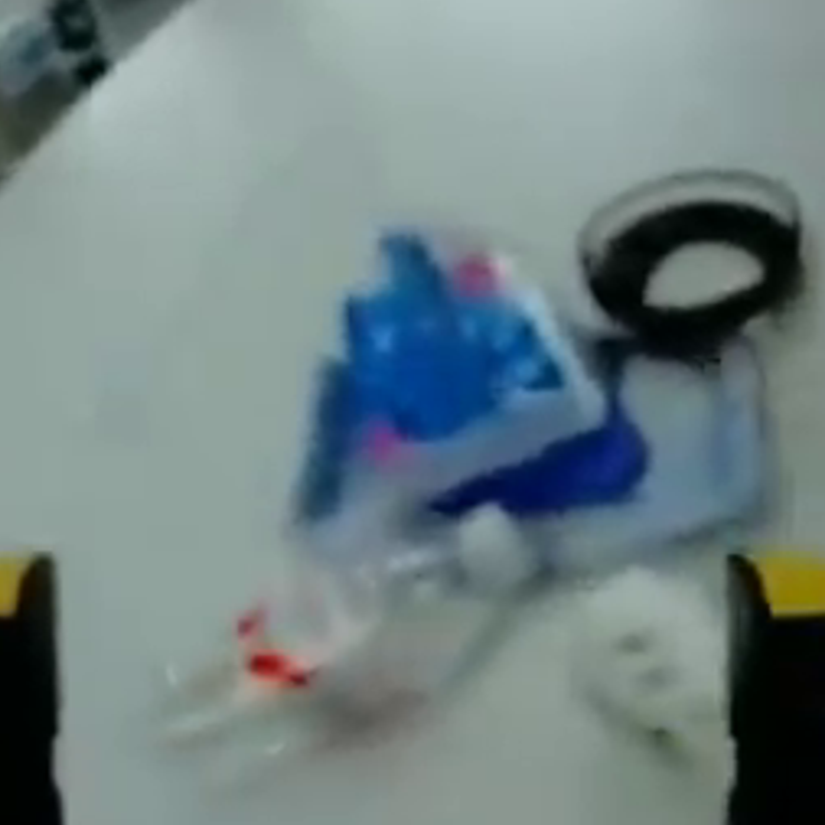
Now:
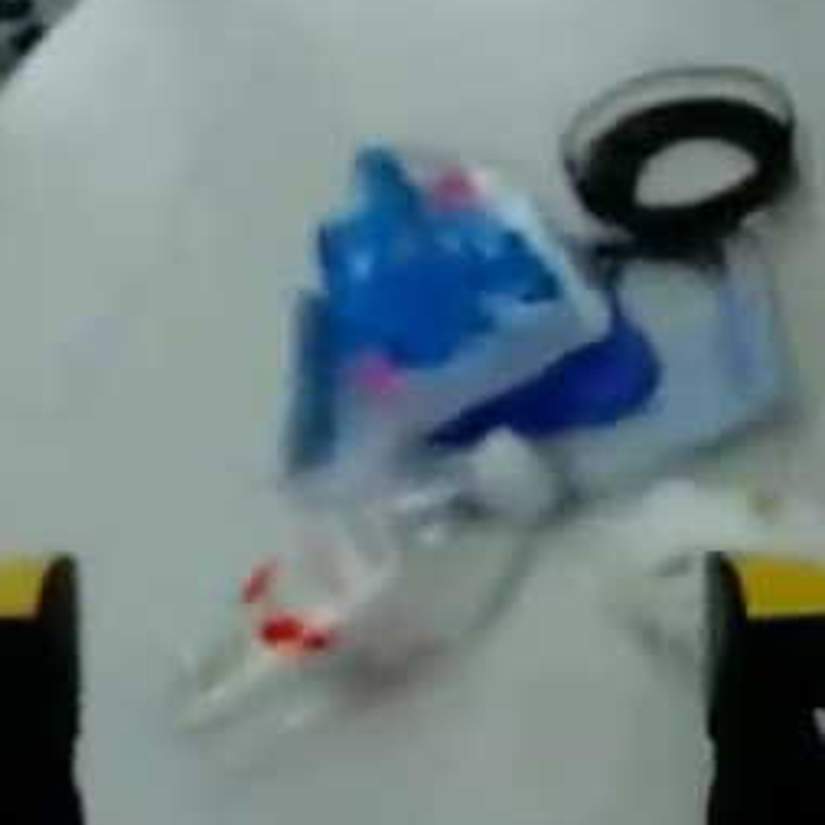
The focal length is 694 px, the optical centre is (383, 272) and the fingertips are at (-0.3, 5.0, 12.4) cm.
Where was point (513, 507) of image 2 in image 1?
[492, 577]
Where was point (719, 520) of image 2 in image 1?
[680, 607]
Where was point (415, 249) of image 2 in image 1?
[435, 329]
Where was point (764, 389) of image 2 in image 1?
[743, 489]
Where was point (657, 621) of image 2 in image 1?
[613, 694]
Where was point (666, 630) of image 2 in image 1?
[620, 703]
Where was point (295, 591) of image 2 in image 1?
[283, 631]
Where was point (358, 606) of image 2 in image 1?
[340, 651]
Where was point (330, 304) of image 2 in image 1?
[351, 371]
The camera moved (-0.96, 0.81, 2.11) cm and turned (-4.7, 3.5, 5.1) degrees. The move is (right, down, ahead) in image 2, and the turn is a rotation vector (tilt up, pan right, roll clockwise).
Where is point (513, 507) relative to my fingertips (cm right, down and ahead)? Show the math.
Same point in image 1: (492, 577)
Lens distortion: too large to triangulate
Depth: about 22.8 cm
Right of the camera: about 4.5 cm
Down from the camera: about 8.1 cm
From the fingertips = (right, down, depth) - fingertips = (4.5, 8.1, 22.8) - (-0.3, 5.0, 12.4) = (4.8, 3.1, 10.4) cm
Would closing now pinch that exact spot? no
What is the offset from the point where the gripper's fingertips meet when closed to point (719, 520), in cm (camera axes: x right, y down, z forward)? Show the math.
Same point in image 1: (680, 607)
Lens distortion: noticeable, but triangulation still works here
Without the rotation = (680, 607) rotated by (4.7, -3.5, -5.1) degrees = (647, 508)
Disparity in x = 647 - 719 = -72 px
Pixels from centre = 647 - 383 = 264 px
Depth = (focal length * move right - pixels from centre * move ahead) / disparity = (694 * (-0.96) - 264 * 2.11) / (-72) = (-666.24 - 557.04) / (-72) = -1223.28 / (-72) = 17.0 cm
Right of the camera: about 9.5 cm
Down from the camera: about 6.9 cm
From the fingertips = (right, down, depth) - fingertips = (9.5, 6.9, 17.0) - (-0.3, 5.0, 12.4) = (9.8, 1.9, 4.6) cm
Would closing now pinch that exact spot? no
